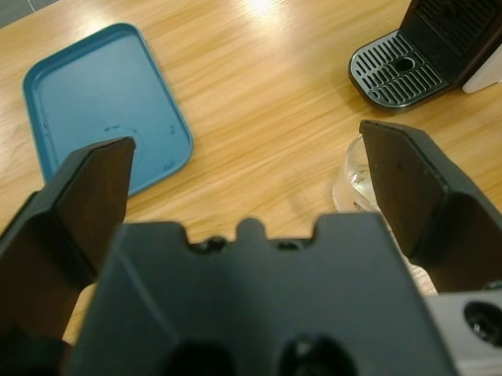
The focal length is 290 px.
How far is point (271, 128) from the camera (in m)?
0.33
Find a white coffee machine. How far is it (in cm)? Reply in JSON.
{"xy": [479, 23], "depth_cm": 23.2}
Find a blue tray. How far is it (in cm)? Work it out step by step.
Pixel: (98, 90)
Edge pixels: (38, 151), (167, 87)
Span in the image = sqrt((167 - 38)^2 + (151 - 87)^2) = 144 px
Physical span: about 17.1 cm
Distance = focal length * physical span / span in the image = 290 * 17.1 / 144 = 34.4 cm
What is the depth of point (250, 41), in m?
0.38
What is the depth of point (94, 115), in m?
0.36
